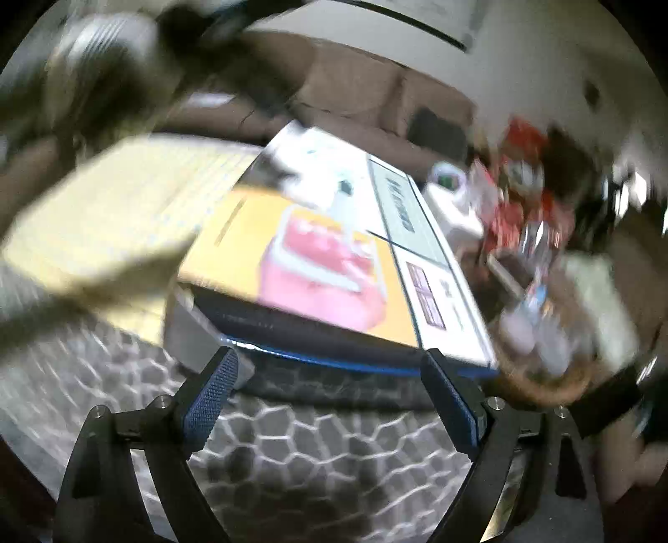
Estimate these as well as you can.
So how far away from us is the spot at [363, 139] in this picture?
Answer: 1.149 metres
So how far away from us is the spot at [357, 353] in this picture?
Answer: 0.194 metres
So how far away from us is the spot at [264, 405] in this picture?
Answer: 0.254 metres
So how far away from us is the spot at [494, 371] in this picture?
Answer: 0.227 metres
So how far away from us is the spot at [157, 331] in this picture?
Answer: 0.278 metres
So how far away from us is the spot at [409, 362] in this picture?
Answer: 0.204 metres
